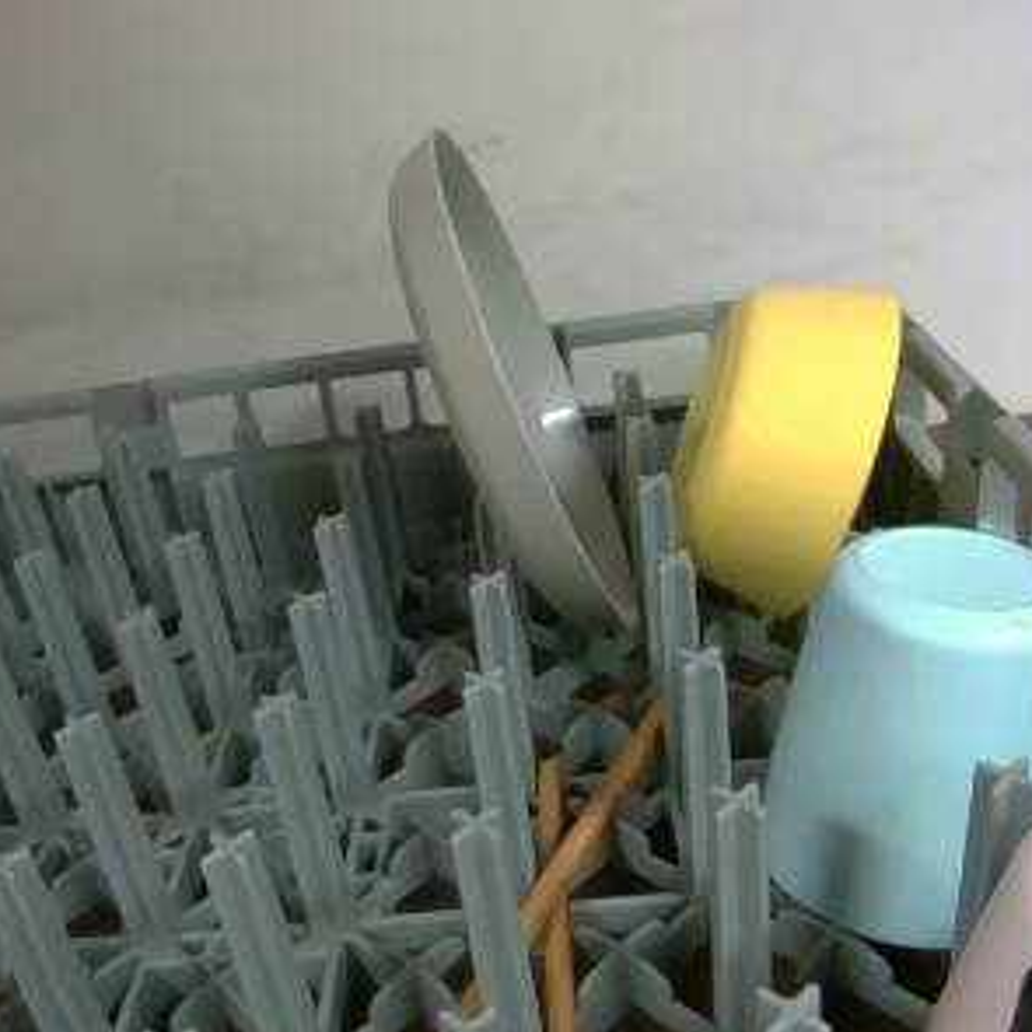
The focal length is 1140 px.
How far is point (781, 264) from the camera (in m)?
0.564
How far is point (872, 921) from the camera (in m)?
0.285
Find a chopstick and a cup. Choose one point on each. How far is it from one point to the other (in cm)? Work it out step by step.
Chopstick: pixel (550, 893), depth ≈ 29.7 cm
Cup: pixel (939, 666), depth ≈ 24.9 cm
Difference across the image ≈ 10.2 cm
Depth difference = 29.7 − 24.9 = 4.8 cm
Total distance = √(difference across the image² + depth difference²) = √(10.2² + 4.8²) = 11.3 cm
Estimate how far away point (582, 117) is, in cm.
53.6
